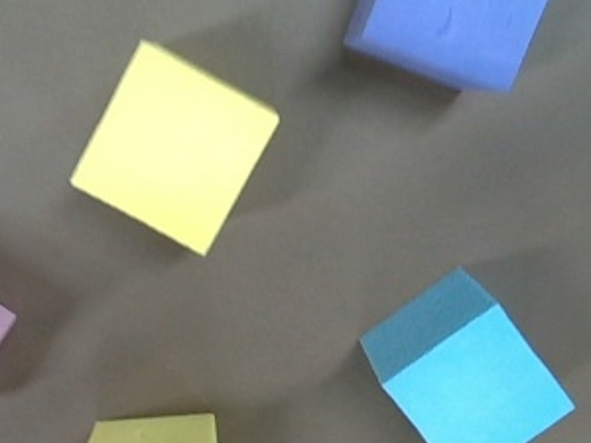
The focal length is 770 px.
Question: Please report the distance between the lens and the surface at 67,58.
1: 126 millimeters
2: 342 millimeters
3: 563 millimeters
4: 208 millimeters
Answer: 2: 342 millimeters

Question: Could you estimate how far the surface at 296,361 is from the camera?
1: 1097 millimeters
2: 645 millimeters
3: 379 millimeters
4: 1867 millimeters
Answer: 3: 379 millimeters

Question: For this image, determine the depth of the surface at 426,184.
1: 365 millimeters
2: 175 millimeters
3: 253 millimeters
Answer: 1: 365 millimeters

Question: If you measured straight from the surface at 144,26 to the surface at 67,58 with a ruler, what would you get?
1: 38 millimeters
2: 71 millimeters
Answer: 1: 38 millimeters

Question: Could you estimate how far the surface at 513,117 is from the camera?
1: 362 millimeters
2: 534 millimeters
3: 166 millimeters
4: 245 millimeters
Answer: 1: 362 millimeters

